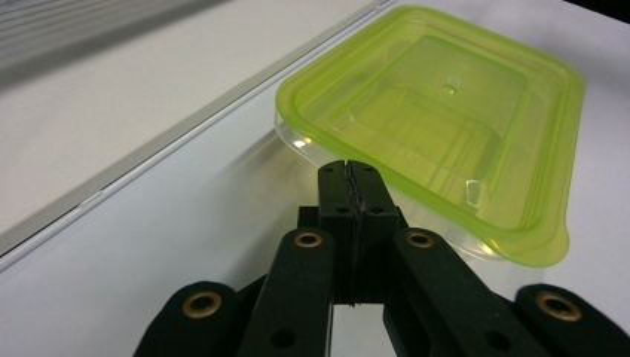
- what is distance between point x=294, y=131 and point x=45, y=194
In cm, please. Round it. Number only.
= 10
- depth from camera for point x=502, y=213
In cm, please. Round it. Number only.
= 16
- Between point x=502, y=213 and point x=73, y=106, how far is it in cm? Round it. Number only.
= 22
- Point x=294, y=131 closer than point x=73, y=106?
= Yes
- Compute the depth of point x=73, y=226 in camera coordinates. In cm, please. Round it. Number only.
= 13
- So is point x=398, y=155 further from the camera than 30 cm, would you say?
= No
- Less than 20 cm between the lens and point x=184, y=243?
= Yes
